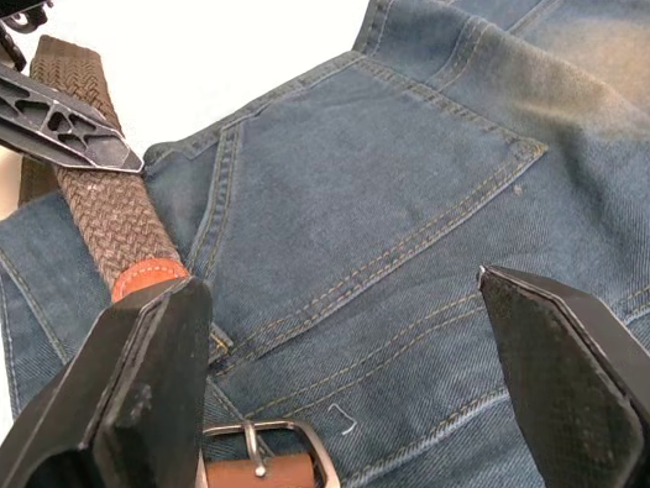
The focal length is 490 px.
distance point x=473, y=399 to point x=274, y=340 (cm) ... 8.0
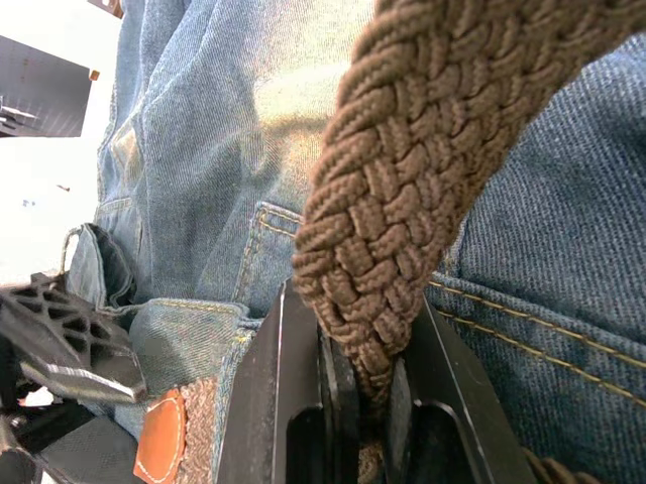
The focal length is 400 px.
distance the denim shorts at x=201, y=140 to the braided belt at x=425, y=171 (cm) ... 13.8
